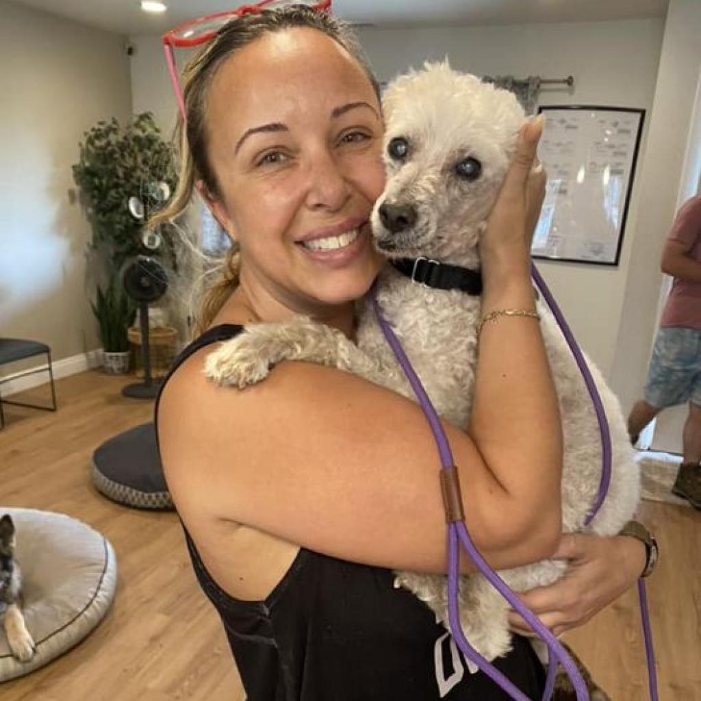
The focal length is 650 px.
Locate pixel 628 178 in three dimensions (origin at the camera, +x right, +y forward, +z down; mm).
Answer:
(1944, 4527, -1206)

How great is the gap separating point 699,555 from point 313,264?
308 centimetres

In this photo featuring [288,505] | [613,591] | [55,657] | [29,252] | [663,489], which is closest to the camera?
[288,505]

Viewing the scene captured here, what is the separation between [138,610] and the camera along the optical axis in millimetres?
2570

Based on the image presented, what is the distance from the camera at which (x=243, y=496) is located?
727 millimetres

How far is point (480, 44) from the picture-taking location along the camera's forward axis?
4.69 metres

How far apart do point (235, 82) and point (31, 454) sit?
3600 millimetres

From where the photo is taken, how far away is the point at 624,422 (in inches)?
47.6

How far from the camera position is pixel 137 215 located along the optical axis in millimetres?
5008

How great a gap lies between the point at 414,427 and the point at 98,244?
5393 millimetres

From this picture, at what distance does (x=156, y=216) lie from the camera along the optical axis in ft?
3.48

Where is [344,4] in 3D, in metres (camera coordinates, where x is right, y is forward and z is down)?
(-0.04, 4.23, -2.27)

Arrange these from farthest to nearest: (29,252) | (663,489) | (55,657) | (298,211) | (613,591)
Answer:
(29,252) → (663,489) → (55,657) → (613,591) → (298,211)

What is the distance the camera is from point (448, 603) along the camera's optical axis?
2.37 feet

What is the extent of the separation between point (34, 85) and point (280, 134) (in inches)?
191

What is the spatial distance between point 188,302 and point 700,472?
132 inches

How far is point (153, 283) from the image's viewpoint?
4.84m

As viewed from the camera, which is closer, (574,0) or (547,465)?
(547,465)

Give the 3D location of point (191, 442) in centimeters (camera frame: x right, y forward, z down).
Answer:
(-18, 75, 11)

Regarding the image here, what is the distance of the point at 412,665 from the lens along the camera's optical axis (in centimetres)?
81

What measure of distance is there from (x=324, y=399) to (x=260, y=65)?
43 centimetres

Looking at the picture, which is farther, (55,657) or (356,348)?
(55,657)
